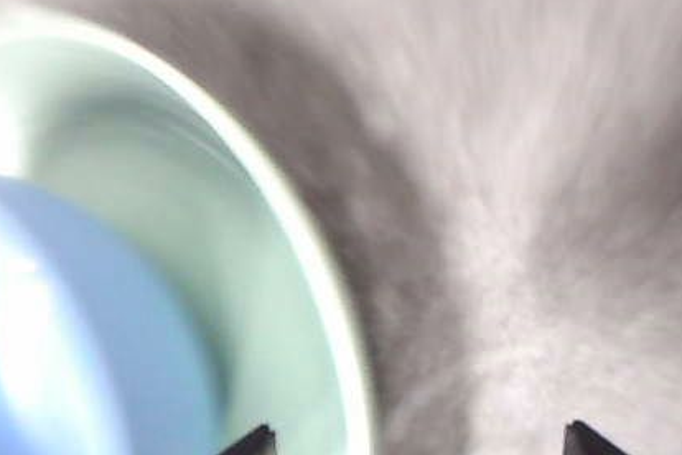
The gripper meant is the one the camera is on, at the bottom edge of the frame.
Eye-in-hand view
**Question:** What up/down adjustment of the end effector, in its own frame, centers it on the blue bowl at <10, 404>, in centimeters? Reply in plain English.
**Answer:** The up/down move of the end effector in its own frame that lines it up with the blue bowl at <10, 404> is 3.9cm down.

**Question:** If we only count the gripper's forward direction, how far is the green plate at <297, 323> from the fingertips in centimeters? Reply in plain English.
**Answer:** Counting only the direction the gripper points, the green plate at <297, 323> is ahead of the jaw tips by 4.9cm.

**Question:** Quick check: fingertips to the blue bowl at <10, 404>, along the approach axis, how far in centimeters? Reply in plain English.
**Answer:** Projected onto the approach axis, the distance from the fingertips to the blue bowl at <10, 404> comes to 7.9cm.

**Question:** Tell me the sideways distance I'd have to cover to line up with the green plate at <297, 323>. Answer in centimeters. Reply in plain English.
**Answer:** I need to move sideways to line up with the green plate at <297, 323>, and the move is 2.8cm left.

